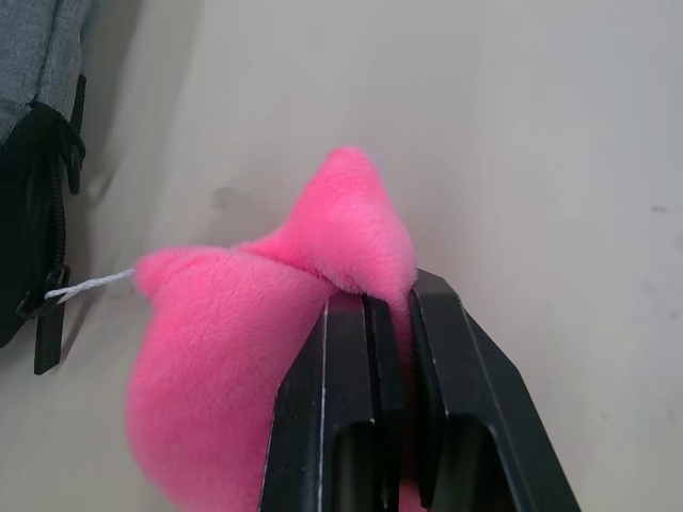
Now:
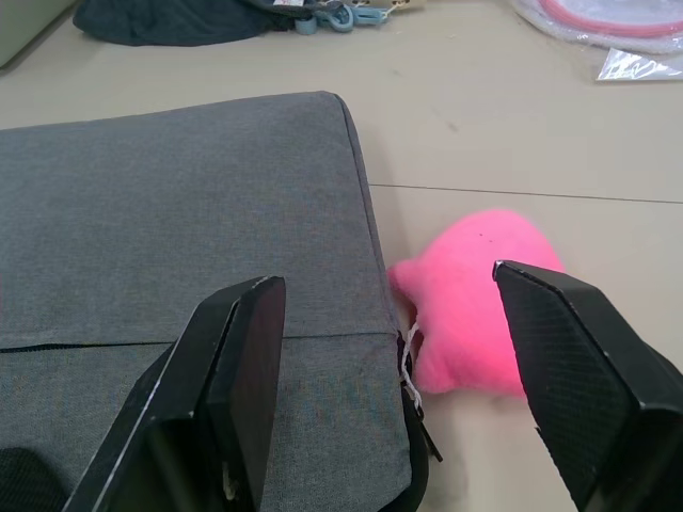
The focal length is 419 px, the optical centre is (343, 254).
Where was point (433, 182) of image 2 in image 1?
out of view
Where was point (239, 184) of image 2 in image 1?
out of view
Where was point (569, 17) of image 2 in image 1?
out of view
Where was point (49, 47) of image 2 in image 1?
out of view
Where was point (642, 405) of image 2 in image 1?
on the gripper
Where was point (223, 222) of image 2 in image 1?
out of view
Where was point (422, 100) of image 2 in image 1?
out of view
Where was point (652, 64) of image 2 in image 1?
out of view
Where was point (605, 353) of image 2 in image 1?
on the gripper
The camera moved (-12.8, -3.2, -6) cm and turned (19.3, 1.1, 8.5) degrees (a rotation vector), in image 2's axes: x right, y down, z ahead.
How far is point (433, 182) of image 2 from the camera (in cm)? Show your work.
Match in image 1: out of view, so can't triangulate
Estimated depth ≈ 33.3 cm
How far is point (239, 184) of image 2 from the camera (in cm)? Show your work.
Match in image 1: out of view, so can't triangulate
Estimated depth ≈ 25.7 cm
